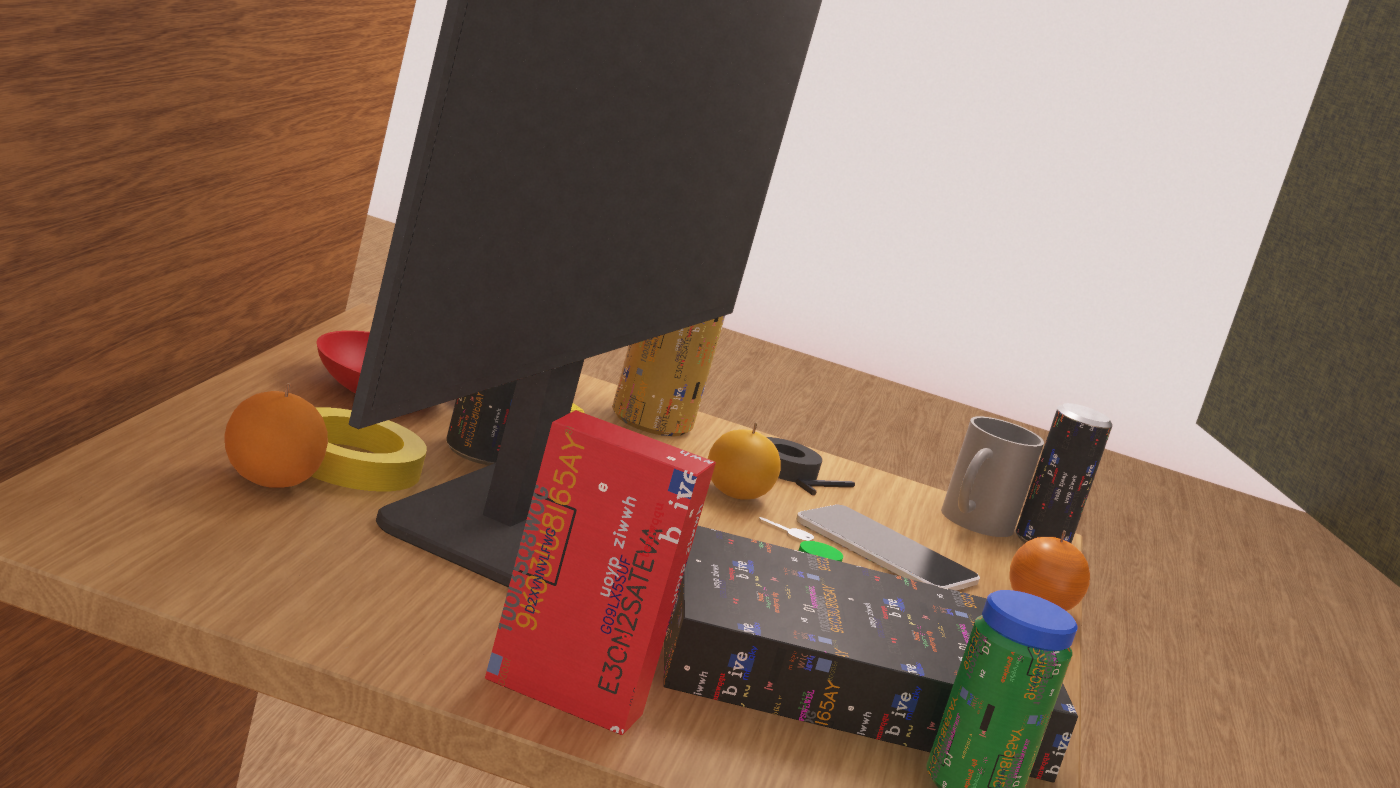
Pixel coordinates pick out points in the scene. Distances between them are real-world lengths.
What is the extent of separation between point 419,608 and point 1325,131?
18.372 ft

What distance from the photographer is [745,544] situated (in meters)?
1.442

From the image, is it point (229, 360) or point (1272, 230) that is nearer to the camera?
point (229, 360)

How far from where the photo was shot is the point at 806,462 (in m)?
1.797

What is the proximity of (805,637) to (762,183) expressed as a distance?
0.511m

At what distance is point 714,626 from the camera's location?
1.279m

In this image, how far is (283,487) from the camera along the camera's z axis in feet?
4.738

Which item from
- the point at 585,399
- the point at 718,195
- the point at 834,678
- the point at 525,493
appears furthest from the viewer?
the point at 585,399

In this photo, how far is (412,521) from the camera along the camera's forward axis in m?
1.423

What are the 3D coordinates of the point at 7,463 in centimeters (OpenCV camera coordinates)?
(-48.9, 4.9, 136.0)

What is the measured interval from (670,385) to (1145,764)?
7.552 feet

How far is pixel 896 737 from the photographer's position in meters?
1.304

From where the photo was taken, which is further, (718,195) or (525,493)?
(718,195)

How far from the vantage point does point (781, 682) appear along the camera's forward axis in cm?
129.1

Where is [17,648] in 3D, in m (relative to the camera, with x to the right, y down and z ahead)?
(-0.522, 0.195, 1.473)

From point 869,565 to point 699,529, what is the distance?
239 millimetres

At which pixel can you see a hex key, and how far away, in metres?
(822, 483), 1.801 metres

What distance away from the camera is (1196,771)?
3.819 metres
